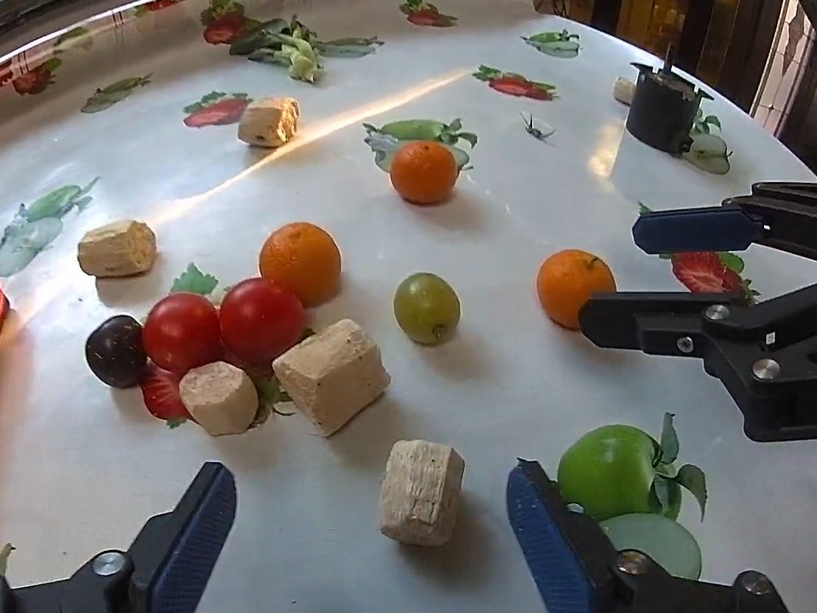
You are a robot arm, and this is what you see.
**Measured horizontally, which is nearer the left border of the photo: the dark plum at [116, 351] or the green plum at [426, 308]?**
the dark plum

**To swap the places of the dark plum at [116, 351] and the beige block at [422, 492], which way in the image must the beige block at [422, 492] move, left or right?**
left

